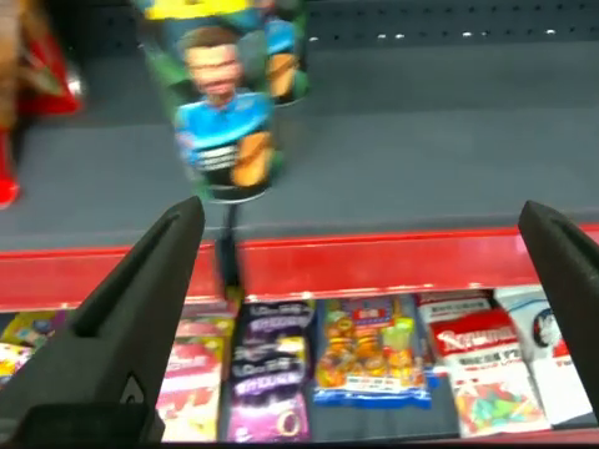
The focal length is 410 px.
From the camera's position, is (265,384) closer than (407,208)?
No

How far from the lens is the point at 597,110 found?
1.127ft

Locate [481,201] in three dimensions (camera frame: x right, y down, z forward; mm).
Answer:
(122, -15, 266)

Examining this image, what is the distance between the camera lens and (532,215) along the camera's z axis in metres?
0.114

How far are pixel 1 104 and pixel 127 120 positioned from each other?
0.288 feet

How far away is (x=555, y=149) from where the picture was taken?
0.305 meters

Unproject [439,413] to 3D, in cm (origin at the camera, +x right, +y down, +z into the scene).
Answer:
(19.7, 26.5, 55.4)

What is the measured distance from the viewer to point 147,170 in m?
0.317

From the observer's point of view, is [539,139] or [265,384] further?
[265,384]

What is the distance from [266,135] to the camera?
0.261m

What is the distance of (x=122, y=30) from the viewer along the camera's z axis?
1.562 feet

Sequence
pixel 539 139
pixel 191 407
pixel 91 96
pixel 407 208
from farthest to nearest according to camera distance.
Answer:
pixel 191 407
pixel 91 96
pixel 539 139
pixel 407 208

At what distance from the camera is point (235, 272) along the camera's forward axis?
267 mm

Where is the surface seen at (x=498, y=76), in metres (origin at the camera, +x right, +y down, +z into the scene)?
(0.201, -0.149, 0.400)

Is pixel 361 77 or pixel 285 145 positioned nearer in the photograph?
pixel 285 145

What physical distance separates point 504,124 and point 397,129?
92 mm

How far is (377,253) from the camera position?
0.253 metres

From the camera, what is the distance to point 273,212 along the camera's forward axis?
0.884 feet

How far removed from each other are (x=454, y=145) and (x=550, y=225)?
0.226 m

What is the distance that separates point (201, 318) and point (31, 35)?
1.414 feet

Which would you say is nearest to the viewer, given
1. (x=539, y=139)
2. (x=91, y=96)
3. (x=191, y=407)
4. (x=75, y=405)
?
(x=75, y=405)

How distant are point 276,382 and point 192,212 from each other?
1.716 ft

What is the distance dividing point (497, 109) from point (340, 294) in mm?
231
